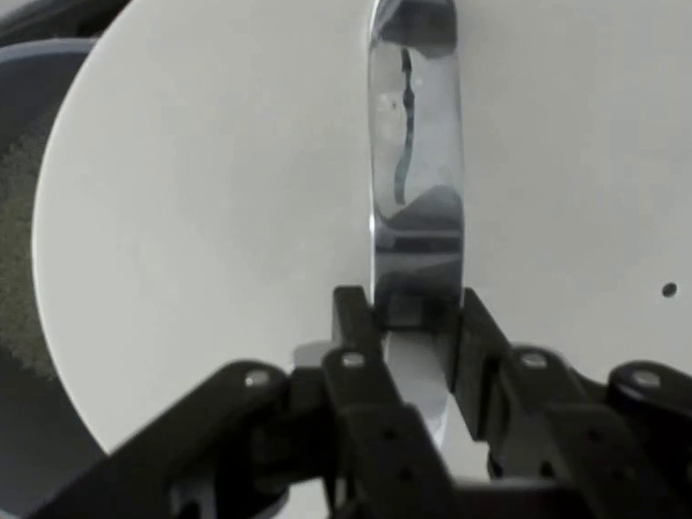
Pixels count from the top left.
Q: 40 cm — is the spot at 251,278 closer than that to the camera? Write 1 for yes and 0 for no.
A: 1
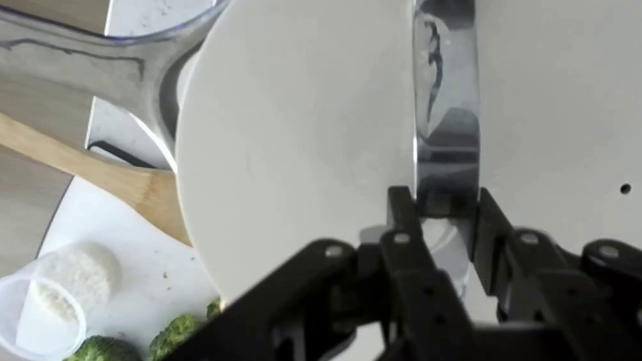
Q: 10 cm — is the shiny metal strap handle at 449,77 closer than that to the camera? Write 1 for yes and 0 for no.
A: 0
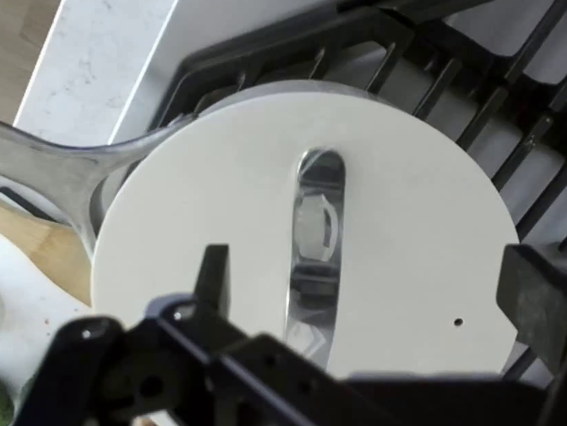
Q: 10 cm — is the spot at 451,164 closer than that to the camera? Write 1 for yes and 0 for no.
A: 0
